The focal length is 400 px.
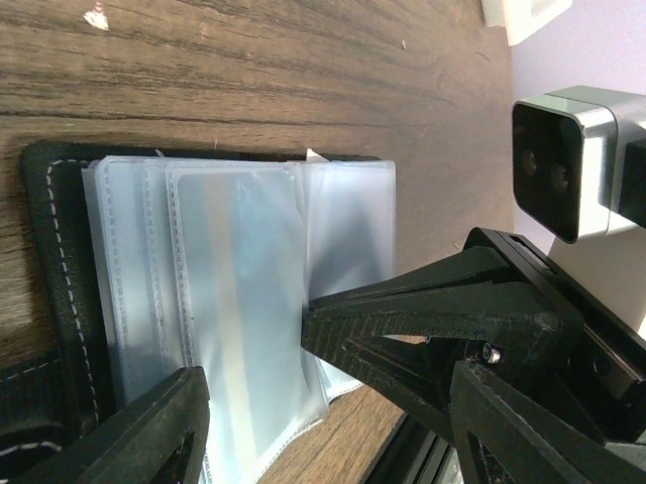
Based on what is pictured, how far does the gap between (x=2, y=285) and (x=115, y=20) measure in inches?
2.52

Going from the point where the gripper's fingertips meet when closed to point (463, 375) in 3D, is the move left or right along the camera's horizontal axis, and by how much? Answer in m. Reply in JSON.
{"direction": "right", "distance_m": 0.029}

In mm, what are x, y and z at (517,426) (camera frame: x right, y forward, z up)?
(30, 63, -29)

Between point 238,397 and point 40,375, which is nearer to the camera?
point 40,375

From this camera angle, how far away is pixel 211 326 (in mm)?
102

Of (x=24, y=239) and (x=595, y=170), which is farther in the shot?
(x=595, y=170)

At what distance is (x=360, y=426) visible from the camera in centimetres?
20.2

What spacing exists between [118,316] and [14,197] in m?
0.030

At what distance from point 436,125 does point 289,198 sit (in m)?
0.200

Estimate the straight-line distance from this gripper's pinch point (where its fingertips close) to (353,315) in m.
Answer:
0.041

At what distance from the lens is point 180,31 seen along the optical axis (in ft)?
0.349

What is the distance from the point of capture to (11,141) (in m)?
0.075

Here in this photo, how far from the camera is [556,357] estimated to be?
0.125 metres

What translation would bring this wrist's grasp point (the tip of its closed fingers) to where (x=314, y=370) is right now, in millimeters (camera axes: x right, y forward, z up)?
(-5, 51, -12)

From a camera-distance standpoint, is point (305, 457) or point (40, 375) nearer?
point (40, 375)

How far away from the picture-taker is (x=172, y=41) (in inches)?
4.11

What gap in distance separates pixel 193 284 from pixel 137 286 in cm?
1.3

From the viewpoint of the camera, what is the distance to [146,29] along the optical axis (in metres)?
0.098

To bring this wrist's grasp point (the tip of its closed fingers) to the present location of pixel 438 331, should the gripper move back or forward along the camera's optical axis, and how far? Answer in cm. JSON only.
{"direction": "forward", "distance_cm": 3.2}

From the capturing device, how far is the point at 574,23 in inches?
22.36

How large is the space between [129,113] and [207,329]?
5.6 centimetres

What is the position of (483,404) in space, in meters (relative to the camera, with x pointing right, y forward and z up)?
(0.030, 0.075, -0.030)

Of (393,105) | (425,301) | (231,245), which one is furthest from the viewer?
(393,105)

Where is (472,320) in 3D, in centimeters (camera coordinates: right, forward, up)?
(4.6, 12.4, -2.3)

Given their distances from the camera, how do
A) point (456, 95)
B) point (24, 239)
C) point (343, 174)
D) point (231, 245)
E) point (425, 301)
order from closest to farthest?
point (24, 239) → point (231, 245) → point (425, 301) → point (343, 174) → point (456, 95)

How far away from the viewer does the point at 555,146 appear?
12.2 cm

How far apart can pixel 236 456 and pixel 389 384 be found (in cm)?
5.7
